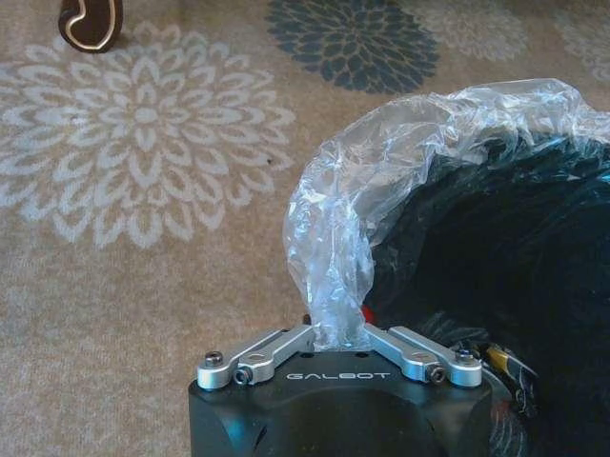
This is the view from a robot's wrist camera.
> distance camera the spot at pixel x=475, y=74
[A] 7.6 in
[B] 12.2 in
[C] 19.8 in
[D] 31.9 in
D
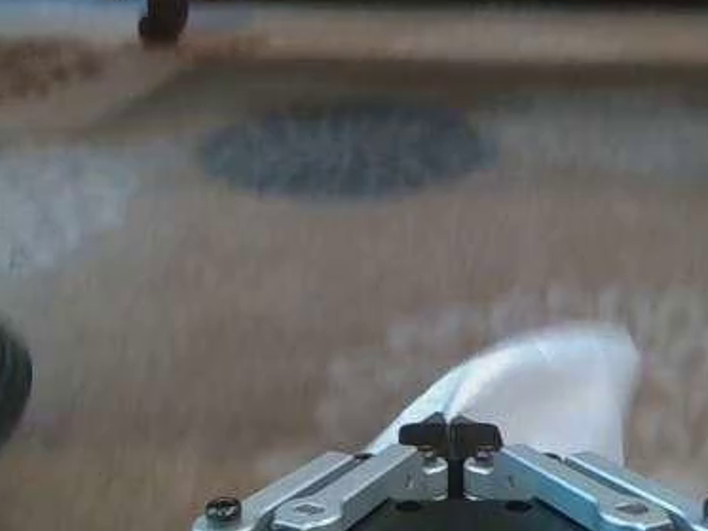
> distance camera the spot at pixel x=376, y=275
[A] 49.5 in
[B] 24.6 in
B
